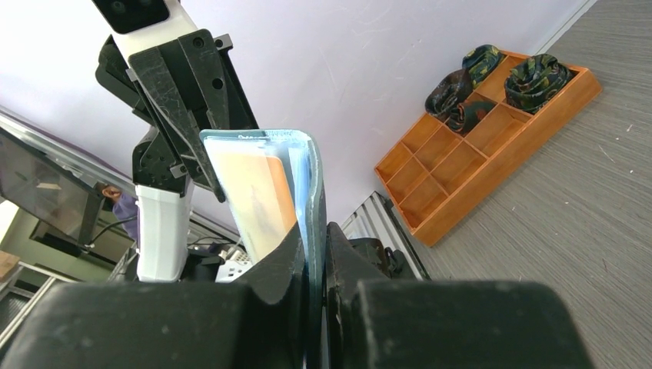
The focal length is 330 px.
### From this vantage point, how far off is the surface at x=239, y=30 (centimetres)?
60.7 centimetres, roughly.

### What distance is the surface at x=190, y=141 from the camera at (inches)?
About 8.5 inches.

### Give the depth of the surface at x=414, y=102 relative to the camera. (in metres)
Roughly 0.720 metres from the viewpoint.

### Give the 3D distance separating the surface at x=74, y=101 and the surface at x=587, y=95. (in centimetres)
Just about 86.6 centimetres.

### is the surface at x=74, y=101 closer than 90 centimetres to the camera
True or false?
true

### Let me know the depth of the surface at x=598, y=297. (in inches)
Approximately 13.8 inches.

